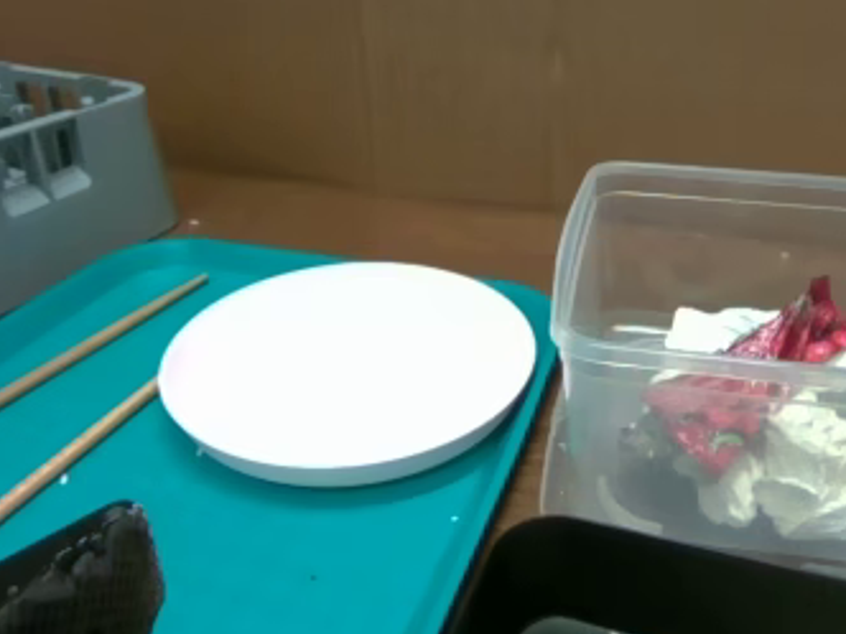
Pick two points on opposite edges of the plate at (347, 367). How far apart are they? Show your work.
Real size ~ 17.8 cm
Edge pixels: (161, 374), (531, 374)
Size in the image = 531 - 161 = 370 px
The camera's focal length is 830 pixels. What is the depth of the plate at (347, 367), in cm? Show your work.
Distance from the camera = focal length * real size / size in the image = 830 * 17.8 / 370 = 39.9 cm
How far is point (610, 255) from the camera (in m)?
0.446
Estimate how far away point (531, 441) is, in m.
0.393
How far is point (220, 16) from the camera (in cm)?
65.0
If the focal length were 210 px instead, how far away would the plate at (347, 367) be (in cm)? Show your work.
Distance from the camera = focal length * real size / size in the image = 210 * 17.8 / 370 = 10.1 cm
